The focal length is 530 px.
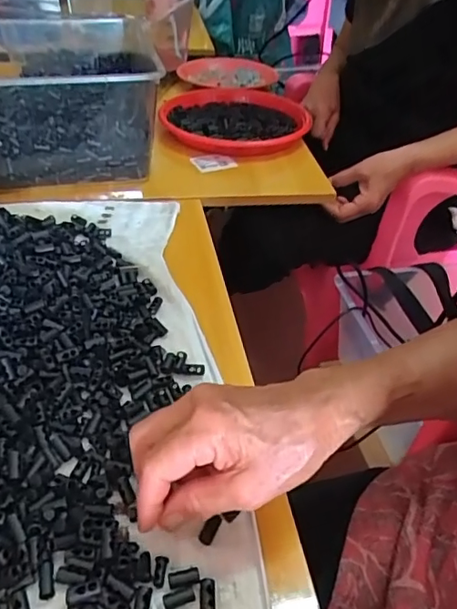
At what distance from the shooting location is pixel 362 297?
2.536 ft

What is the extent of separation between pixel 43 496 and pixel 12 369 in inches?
4.21

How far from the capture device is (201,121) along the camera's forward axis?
2.809ft

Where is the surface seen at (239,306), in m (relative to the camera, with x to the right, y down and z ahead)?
(0.021, 0.003, 0.984)

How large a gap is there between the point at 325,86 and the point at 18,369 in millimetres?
747

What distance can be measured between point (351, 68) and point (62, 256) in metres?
0.630

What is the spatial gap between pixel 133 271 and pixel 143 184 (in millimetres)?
216

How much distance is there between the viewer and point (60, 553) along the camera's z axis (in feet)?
1.071

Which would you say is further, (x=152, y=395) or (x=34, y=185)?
(x=34, y=185)

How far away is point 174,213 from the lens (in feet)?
2.053

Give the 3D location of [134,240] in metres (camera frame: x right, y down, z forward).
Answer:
(-0.105, -0.071, 0.592)

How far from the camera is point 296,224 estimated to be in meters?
0.779

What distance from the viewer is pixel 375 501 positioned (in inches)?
17.59

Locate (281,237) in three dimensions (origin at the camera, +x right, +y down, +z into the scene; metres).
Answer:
(0.079, -0.101, 0.794)

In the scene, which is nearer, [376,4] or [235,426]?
[235,426]

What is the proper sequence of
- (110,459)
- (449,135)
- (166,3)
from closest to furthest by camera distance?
1. (110,459)
2. (449,135)
3. (166,3)

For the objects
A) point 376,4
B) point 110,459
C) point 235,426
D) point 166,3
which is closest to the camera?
point 235,426

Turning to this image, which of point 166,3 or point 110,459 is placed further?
point 166,3

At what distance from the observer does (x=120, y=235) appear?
23.72 inches

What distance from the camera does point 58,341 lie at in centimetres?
43.9

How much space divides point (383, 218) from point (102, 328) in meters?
0.503

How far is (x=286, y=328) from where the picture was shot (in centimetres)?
104.3

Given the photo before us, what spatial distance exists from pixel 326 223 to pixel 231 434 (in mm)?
542
